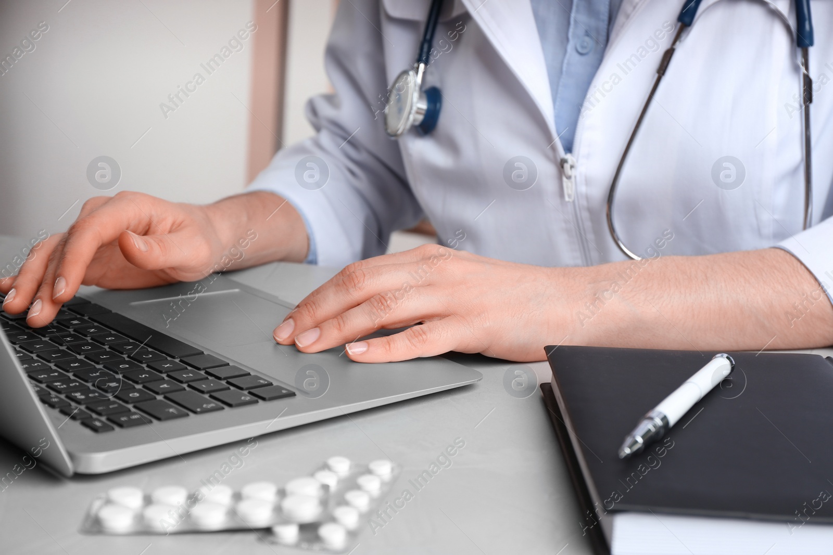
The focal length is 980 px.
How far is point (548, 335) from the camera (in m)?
0.804
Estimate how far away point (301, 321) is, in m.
0.786
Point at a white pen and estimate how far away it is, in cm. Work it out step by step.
Location: (677, 404)
Opposite edges: (619, 456), (731, 357)
Apparent span = √((731 - 619)² + (456 - 357)²) = 149 px
Physical span ≈ 9.5 cm
Distance from the camera = focal length × physical span / apparent span = 980 × 9.5 / 149 = 62.5 cm
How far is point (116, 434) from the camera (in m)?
0.596
